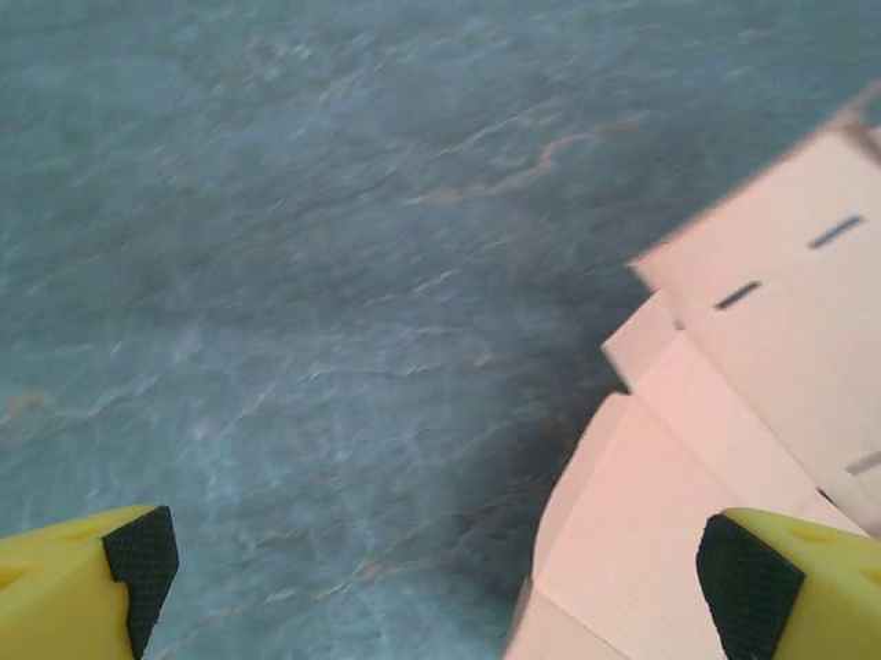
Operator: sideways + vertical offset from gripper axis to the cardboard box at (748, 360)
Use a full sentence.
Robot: To line the gripper up with the cardboard box at (748, 360) in its own frame, it should move 15.3 centimetres right and 5.8 centimetres down.
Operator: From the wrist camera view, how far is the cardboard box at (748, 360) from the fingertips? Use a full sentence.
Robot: The straight-line distance between the gripper tips and the cardboard box is 23.5 centimetres.
